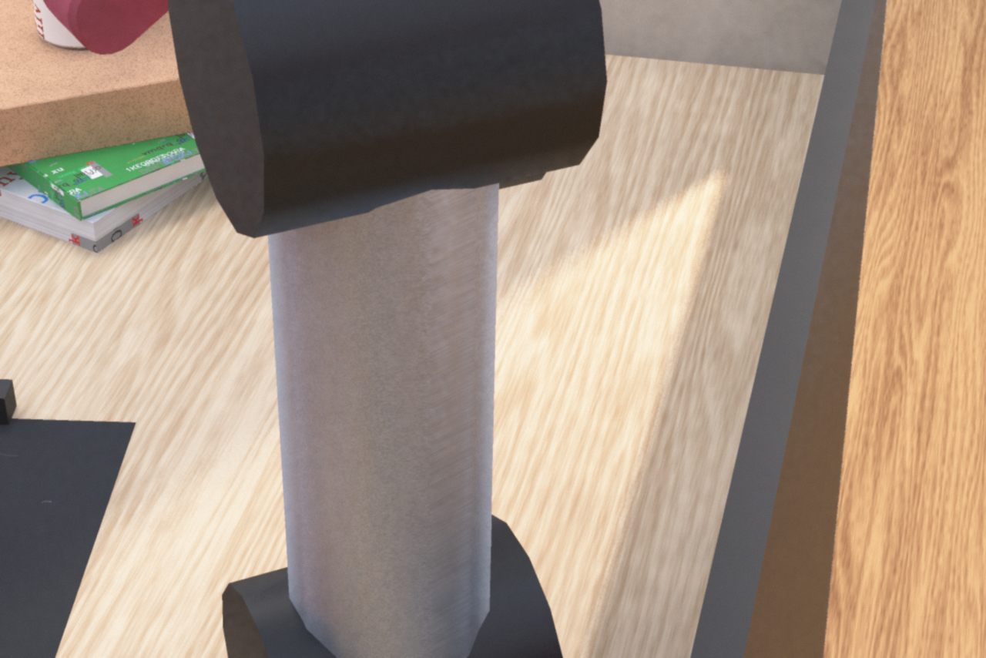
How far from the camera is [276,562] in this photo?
42.56 inches

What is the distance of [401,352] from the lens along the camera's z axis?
725mm

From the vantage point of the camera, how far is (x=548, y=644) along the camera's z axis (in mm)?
847

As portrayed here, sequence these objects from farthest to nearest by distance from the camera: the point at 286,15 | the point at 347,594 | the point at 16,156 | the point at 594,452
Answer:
1. the point at 16,156
2. the point at 594,452
3. the point at 347,594
4. the point at 286,15

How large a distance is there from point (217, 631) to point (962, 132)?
2.12 meters

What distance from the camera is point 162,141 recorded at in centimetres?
136.2

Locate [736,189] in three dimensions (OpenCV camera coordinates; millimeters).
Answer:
(155, -89, 1376)

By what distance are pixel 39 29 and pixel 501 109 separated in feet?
2.59

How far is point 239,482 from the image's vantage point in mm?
1135

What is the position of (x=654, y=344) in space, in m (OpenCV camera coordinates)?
(0.092, 0.009, 1.235)

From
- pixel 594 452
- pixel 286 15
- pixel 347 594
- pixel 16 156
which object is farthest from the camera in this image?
pixel 16 156

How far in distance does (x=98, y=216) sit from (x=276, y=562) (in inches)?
12.85

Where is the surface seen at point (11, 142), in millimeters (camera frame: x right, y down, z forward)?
(-297, -115, 1332)

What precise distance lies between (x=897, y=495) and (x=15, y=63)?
4.102ft

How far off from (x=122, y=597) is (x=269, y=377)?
0.631 feet

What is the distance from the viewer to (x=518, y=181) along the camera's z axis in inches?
35.23

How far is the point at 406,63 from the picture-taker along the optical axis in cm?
64.5

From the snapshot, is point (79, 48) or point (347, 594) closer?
point (347, 594)

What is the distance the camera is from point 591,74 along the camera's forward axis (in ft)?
2.20

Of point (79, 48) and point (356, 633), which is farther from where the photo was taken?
point (79, 48)

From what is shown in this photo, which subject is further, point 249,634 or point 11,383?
point 11,383

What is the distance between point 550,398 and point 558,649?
356mm

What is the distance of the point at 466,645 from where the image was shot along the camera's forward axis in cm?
83.2
